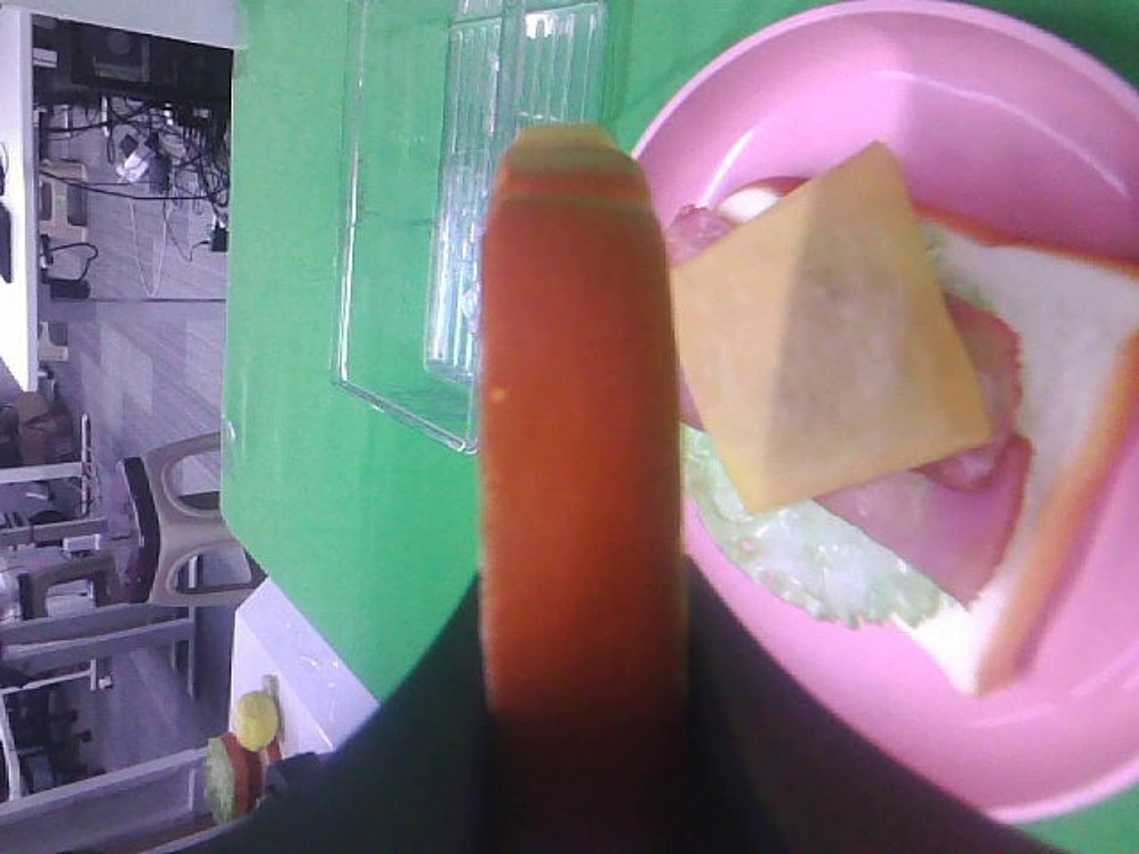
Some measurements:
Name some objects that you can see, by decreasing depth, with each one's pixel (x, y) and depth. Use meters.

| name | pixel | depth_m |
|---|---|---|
| beige chair | [175, 529] | 2.447 |
| yellow lemon | [257, 723] | 1.210 |
| clear plastic tray | [433, 107] | 0.455 |
| green lettuce leaf | [807, 555] | 0.251 |
| yellow cheese slice | [821, 351] | 0.239 |
| pink plate | [992, 118] | 0.224 |
| pink ham slice | [953, 518] | 0.210 |
| white bread slice | [1075, 319] | 0.197 |

